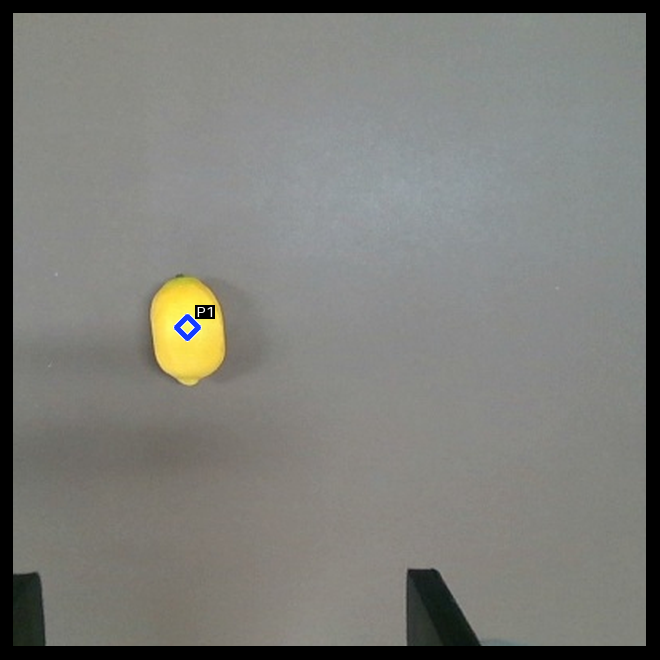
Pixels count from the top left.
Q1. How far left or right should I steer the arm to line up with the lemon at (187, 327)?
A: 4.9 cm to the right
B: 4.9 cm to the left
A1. B

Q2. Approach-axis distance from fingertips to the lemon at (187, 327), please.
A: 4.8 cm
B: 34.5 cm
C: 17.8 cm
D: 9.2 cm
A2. B

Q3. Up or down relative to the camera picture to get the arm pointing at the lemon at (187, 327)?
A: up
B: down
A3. A

